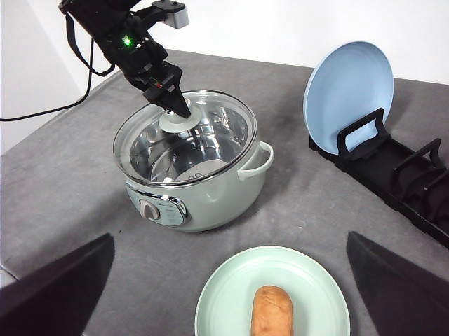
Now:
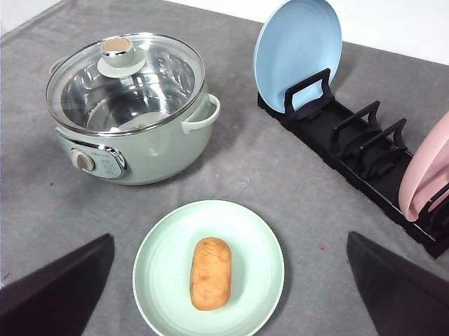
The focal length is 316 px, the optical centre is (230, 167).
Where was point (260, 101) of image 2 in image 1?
[312, 144]
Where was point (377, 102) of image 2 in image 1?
[438, 139]
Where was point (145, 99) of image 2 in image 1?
[202, 148]
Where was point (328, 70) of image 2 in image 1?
[381, 109]
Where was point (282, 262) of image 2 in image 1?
[347, 313]
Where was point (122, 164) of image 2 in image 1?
[184, 212]
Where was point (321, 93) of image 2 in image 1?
[376, 132]
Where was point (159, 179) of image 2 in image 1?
[217, 225]
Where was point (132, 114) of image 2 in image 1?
[191, 163]
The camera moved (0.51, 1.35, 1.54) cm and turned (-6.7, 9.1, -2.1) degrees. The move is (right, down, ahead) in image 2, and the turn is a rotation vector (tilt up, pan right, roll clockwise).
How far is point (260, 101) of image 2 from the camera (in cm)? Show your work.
In image 1: (312, 144)
Lens distortion: small
Corrected for the turn = (312, 144) rotated by (6.7, -9.1, 2.1) degrees = (262, 110)
Shift in y = 110 − 101 = 9 px, too small to triangulate
Estimated depth ≈ 63.7 cm
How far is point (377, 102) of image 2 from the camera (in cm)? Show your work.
In image 1: (438, 139)
Lens distortion: small
Corrected for the turn = (438, 139) rotated by (6.7, -9.1, 2.1) degrees = (376, 111)
Shift in y = 111 − 102 = 9 px, too small to triangulate
Estimated depth ≈ 53.0 cm
